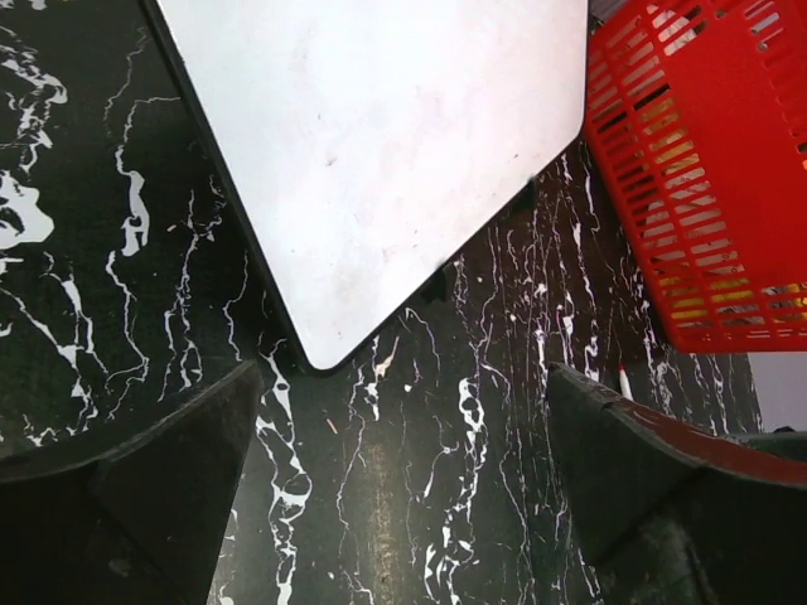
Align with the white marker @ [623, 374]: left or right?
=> right
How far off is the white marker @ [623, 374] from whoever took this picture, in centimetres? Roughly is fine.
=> 53
